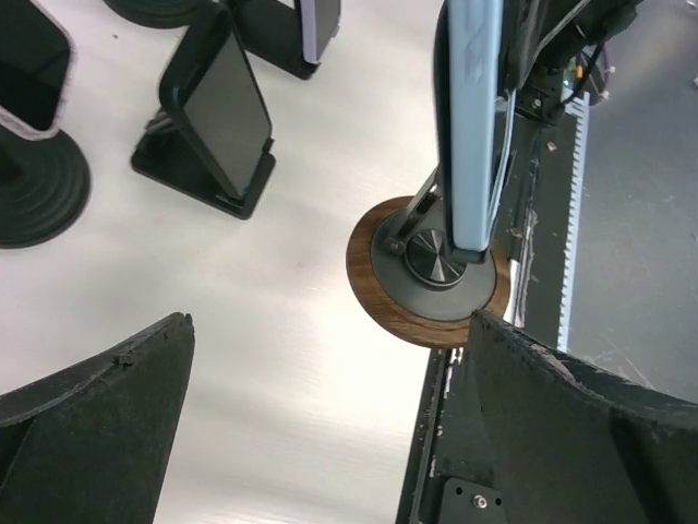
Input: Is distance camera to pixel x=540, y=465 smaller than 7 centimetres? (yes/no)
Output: No
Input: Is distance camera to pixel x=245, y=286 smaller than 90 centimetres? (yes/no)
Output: Yes
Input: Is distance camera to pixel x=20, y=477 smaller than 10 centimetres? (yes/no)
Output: Yes
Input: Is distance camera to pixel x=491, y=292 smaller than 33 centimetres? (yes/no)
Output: Yes
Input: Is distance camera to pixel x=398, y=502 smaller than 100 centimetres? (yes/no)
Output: Yes
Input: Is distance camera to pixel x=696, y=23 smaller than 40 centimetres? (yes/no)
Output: No
